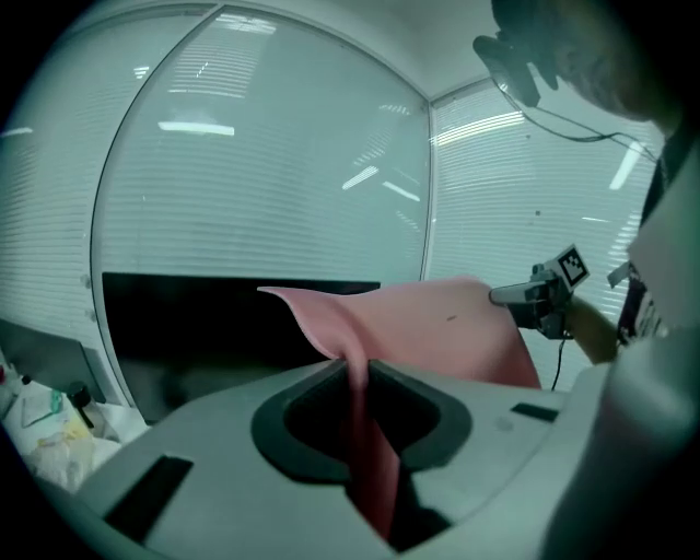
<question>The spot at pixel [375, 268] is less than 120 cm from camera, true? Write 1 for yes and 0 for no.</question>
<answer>1</answer>
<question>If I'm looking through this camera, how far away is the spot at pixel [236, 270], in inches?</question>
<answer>15 in</answer>
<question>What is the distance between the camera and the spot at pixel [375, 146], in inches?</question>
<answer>21 in</answer>
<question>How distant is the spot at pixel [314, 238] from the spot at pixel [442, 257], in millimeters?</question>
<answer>592 mm</answer>
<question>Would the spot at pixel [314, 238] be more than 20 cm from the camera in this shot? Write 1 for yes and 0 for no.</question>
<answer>1</answer>
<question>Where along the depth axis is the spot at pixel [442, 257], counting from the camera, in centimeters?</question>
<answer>72 cm</answer>
